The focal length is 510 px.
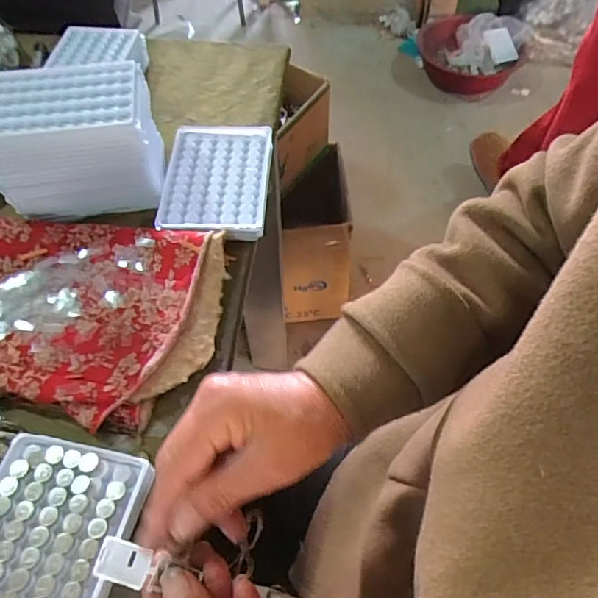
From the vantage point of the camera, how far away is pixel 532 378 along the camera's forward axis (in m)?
0.19

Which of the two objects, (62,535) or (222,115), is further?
(222,115)

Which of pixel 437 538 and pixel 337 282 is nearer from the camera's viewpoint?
pixel 437 538

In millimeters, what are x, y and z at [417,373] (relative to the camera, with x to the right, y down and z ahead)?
(70, 44, 302)

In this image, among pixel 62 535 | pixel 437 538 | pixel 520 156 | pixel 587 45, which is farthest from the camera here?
pixel 520 156

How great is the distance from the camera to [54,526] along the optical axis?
0.30 meters

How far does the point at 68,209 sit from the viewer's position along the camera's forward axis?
465 millimetres

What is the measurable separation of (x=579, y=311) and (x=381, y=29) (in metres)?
2.13

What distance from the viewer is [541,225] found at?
31.4 cm

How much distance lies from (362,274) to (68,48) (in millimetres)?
880

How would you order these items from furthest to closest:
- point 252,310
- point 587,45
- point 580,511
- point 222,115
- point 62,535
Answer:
point 252,310 > point 587,45 > point 222,115 > point 62,535 > point 580,511

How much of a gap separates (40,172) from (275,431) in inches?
12.01

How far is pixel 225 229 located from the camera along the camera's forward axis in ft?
1.44

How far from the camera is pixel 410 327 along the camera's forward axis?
0.30 m

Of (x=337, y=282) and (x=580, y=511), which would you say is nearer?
(x=580, y=511)

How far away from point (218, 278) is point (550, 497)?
0.30 meters

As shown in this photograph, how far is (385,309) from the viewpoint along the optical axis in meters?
0.30

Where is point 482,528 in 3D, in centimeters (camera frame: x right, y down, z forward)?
(6.9, 8.7, 19.3)

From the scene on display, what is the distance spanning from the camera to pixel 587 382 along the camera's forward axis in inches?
7.08

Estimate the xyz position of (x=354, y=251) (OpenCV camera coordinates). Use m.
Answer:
(0.145, -0.125, 1.349)

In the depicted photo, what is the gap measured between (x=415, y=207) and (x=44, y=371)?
1.23 meters

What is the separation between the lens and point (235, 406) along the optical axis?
0.873 feet

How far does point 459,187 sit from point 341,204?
1.505 feet
